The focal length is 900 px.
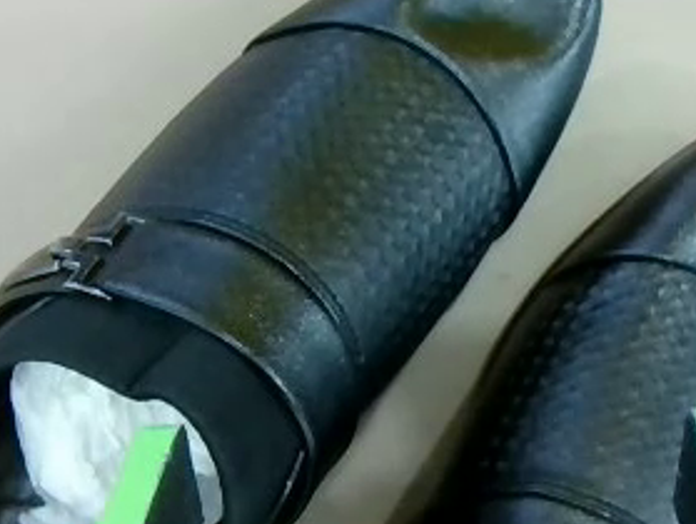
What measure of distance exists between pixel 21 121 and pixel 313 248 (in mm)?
118

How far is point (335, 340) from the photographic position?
0.618 feet

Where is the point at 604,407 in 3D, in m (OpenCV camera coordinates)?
(0.060, 0.035, 0.206)

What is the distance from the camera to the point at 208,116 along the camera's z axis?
0.715 feet

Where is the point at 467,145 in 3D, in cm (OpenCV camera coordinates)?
(2.9, -2.8, 22.0)

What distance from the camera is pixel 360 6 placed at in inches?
9.01

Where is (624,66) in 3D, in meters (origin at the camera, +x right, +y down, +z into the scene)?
(0.087, -0.061, 0.272)

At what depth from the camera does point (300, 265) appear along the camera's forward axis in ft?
0.62

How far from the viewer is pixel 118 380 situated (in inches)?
6.51

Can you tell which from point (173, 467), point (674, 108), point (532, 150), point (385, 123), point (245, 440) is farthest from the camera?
point (674, 108)

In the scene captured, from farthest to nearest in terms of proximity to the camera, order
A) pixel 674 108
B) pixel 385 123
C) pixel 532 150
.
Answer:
pixel 674 108 > pixel 532 150 > pixel 385 123

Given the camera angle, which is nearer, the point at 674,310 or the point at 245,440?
the point at 245,440

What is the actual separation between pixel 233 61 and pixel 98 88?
4.8 cm

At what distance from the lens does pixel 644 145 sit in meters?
0.27

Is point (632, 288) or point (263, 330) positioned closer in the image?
point (263, 330)

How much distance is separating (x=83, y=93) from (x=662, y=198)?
0.17 metres

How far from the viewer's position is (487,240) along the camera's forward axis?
0.23 m

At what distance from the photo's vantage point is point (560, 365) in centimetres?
22.0

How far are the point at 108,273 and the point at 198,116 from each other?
5.9 centimetres

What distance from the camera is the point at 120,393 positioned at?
6.51 inches

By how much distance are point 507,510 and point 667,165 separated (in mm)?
118

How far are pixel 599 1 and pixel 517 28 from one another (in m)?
0.03

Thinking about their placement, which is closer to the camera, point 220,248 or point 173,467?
point 173,467
